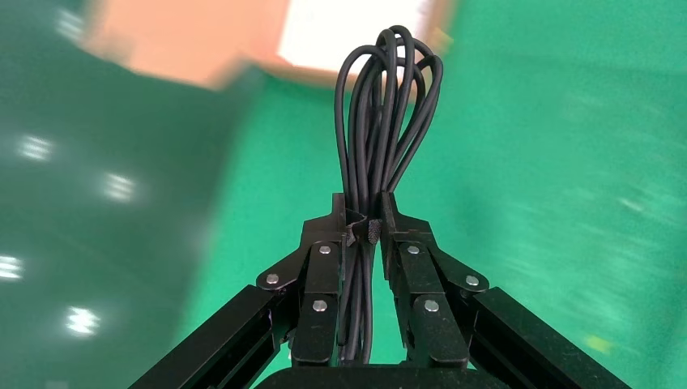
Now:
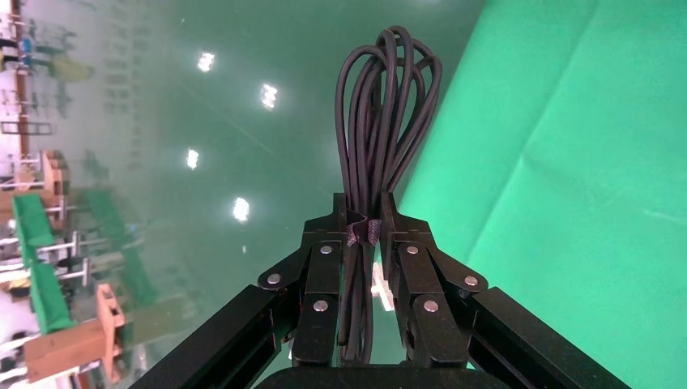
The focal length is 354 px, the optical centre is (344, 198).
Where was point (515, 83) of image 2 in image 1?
[273, 193]
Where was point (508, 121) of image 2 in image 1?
[272, 231]
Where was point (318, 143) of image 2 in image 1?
[89, 261]
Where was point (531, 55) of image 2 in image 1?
[283, 167]
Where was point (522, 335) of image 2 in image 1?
on the gripper
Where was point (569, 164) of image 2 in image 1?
hidden
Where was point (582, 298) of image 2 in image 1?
out of view
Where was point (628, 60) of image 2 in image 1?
hidden
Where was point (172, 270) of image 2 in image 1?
out of view
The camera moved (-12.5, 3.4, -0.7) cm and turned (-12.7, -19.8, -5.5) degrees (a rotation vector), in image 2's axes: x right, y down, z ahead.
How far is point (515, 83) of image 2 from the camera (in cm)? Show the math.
In image 1: (273, 193)
Lens distortion: small
Corrected for the turn = (273, 193) rotated by (12.7, 19.8, 5.5) degrees = (401, 112)
Disparity in x = 401 - 515 = -114 px
Pixels from centre = 401 - 344 = 57 px
Depth = (focal length × move right - pixels from centre × move ahead) / disparity = (354 × (-12.5) - 57 × (-0.7)) / (-114) = (-4425 - (-39.9)) / (-114) = -4385.1 / (-114) = 38.5 cm
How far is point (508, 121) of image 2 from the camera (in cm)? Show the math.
In image 1: (272, 231)
Lens distortion: small
Corrected for the turn = (272, 231) rotated by (12.7, 19.8, 5.5) degrees = (397, 150)
Disparity in x = 397 - 508 = -111 px
Pixels from centre = 397 - 344 = 53 px
Depth = (focal length × move right - pixels from centre × move ahead) / disparity = (354 × (-12.5) - 53 × (-0.7)) / (-111) = (-4425 - (-37.1)) / (-111) = -4387.9 / (-111) = 39.5 cm
